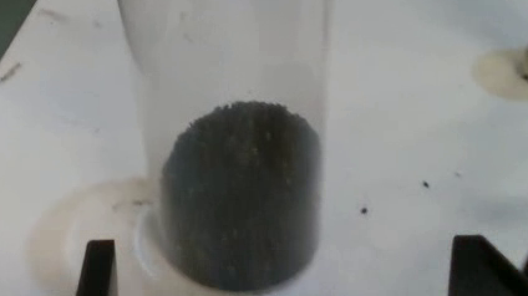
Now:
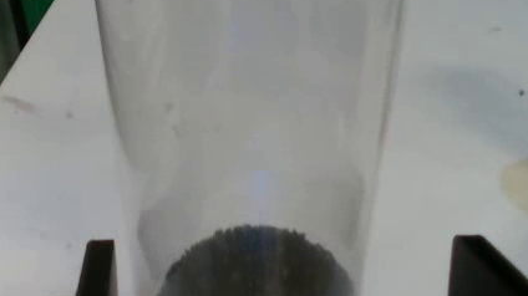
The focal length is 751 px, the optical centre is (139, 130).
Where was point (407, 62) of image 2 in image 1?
out of view
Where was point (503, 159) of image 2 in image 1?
[476, 52]
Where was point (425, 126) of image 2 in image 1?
[410, 25]
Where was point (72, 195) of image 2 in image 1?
[100, 91]
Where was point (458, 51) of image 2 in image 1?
out of view
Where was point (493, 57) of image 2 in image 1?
out of view
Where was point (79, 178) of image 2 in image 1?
[105, 77]
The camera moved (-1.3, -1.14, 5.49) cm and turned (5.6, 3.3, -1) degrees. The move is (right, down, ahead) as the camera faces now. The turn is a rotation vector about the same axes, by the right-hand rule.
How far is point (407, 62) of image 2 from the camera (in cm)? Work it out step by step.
Same point in image 1: out of view, so can't triangulate
Depth by eye ≈ 38.4 cm
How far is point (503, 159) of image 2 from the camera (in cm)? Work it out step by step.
Same point in image 1: (476, 52)
Lens distortion: small
With the camera's turn undone = (476, 52) rotated by (-5.6, -3.3, 1) degrees = (424, 132)
Shift in x = 424 − 503 = -79 px
Pixels from centre = 424 − 139 = 285 px
Depth = (focal length × move right − pixels from centre × move ahead) ÷ shift = (751 × (-1.3) − 285 × 5.49) ÷ (-79) = (-976.3 − 1564.65) ÷ (-79) = -2540.95 ÷ (-79) = 32.2 cm
